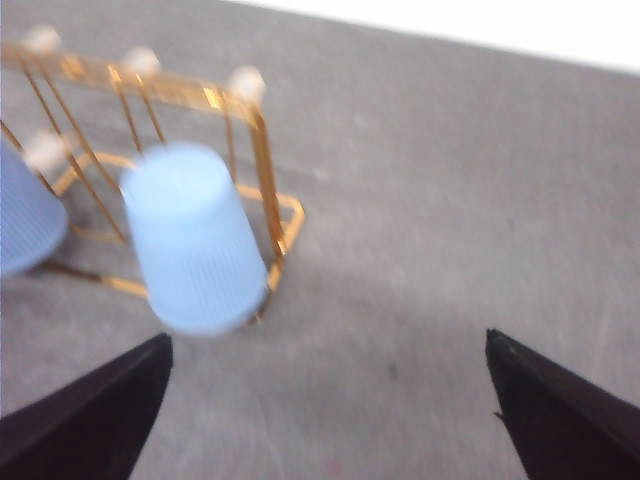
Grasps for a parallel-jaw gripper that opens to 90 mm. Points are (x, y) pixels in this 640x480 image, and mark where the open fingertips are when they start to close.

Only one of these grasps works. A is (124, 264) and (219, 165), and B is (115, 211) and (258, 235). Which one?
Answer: B

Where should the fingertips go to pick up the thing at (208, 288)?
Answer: [[117, 253], [257, 201]]

